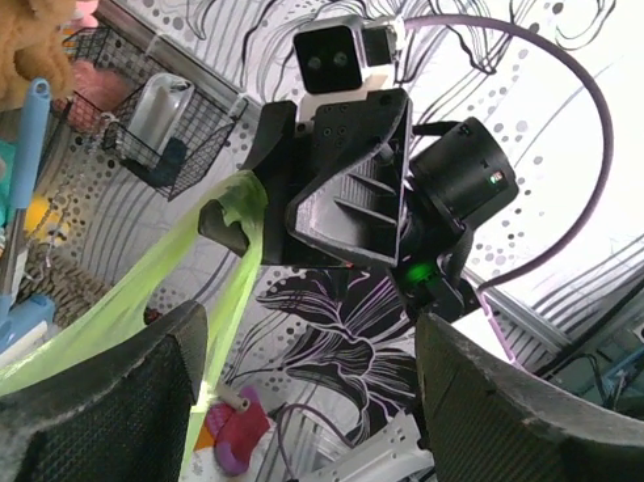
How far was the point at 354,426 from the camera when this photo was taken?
101.2 centimetres

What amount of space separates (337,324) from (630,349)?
1.587 feet

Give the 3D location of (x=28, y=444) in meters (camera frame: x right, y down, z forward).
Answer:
(-0.034, 0.023, 0.057)

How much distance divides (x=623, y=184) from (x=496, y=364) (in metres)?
0.780

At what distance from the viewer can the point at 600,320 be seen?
832 mm

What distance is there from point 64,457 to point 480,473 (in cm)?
6.8

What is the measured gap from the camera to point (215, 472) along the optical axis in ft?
2.589

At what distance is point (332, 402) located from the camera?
100.1 cm

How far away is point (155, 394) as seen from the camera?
0.338 feet

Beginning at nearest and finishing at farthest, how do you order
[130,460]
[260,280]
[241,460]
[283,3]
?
[130,460], [283,3], [241,460], [260,280]

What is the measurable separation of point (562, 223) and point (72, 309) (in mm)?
793

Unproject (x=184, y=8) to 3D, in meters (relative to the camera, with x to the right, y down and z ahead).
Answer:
(-0.211, -0.357, 0.791)

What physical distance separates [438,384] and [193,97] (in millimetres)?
768

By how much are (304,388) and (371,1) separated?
69.3 centimetres

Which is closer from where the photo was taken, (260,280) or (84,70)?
(84,70)

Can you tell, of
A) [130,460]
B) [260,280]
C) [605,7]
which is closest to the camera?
[130,460]

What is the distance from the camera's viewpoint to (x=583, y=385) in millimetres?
823

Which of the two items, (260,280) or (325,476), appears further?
(260,280)

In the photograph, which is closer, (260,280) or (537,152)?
(537,152)

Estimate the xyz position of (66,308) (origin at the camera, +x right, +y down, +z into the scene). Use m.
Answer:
(-0.418, 0.110, 0.819)

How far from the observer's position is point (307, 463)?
3.039 feet

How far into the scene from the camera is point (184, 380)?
0.126 meters

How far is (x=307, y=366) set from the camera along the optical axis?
98.3 centimetres
